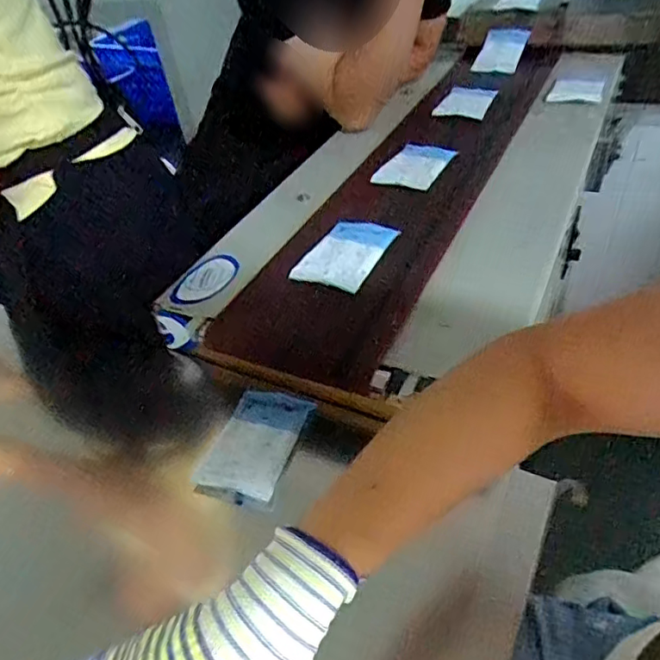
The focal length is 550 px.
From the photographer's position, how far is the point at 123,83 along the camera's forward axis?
1.599m

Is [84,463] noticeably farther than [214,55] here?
No

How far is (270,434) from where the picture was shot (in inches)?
22.58

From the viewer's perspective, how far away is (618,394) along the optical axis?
0.300m

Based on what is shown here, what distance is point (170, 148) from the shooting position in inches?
69.12

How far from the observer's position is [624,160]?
1.307 metres

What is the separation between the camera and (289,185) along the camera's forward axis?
1.117 meters

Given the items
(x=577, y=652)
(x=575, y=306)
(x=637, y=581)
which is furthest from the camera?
(x=575, y=306)

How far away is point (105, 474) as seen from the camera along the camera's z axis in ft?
2.794

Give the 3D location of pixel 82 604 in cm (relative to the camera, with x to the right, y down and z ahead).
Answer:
(-43.8, 48.5, 97.4)

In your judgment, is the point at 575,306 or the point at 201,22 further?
the point at 201,22

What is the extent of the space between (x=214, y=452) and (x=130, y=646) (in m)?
0.280

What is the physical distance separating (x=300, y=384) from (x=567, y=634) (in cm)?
34.6

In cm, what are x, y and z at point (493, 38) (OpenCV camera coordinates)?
(32.6, -58.2, 109.8)

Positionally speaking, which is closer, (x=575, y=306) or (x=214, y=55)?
(x=575, y=306)

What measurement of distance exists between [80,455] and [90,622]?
0.368 m

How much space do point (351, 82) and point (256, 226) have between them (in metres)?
0.431

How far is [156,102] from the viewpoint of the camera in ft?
5.409

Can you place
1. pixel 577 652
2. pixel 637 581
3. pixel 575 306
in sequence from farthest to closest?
pixel 575 306 > pixel 637 581 > pixel 577 652

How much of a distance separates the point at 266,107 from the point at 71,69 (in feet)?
1.897

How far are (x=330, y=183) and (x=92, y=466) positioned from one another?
650 millimetres

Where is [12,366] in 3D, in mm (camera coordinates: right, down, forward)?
(-500, 58, 867)

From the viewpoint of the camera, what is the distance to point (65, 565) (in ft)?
3.168
